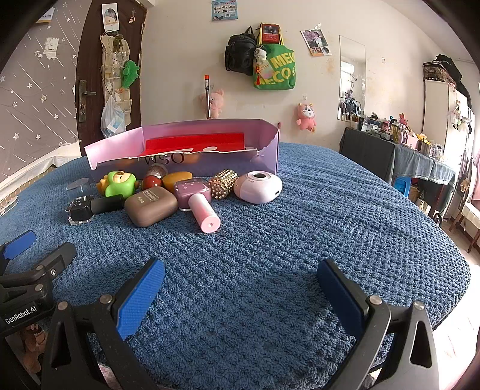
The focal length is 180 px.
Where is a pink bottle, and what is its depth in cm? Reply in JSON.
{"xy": [207, 218], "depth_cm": 13.9}
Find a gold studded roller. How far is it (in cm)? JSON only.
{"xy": [220, 184], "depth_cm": 18.7}
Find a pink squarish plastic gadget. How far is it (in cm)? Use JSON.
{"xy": [257, 187], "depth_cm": 17.8}
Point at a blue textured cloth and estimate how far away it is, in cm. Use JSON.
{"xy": [240, 314], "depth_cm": 8.4}
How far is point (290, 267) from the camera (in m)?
0.113
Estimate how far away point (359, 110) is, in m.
1.251
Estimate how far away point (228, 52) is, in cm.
96.2
